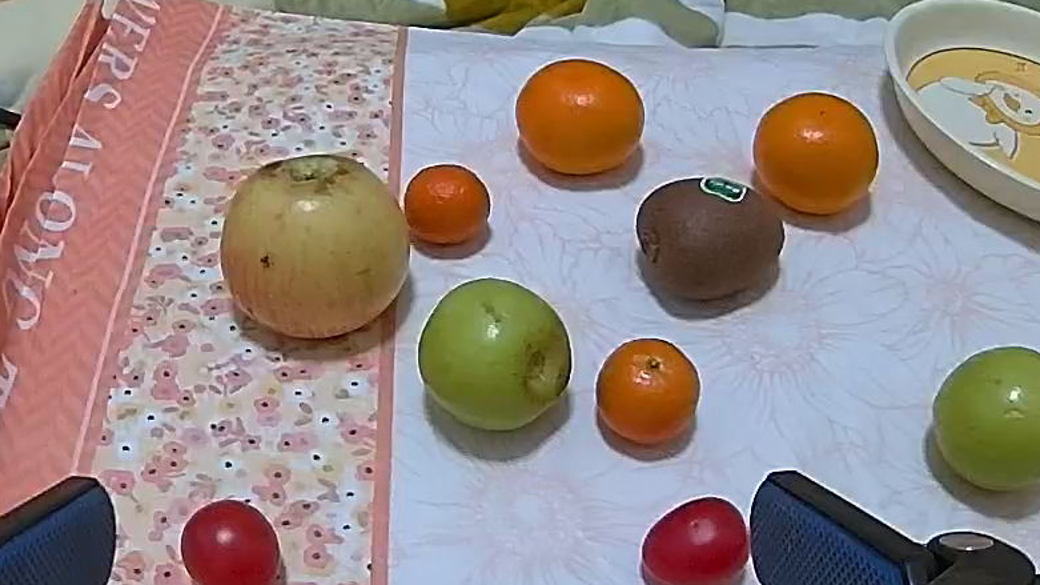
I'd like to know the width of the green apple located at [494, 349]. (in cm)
5.2
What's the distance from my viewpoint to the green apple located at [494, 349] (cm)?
33.2
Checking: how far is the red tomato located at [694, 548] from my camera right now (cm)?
29.9
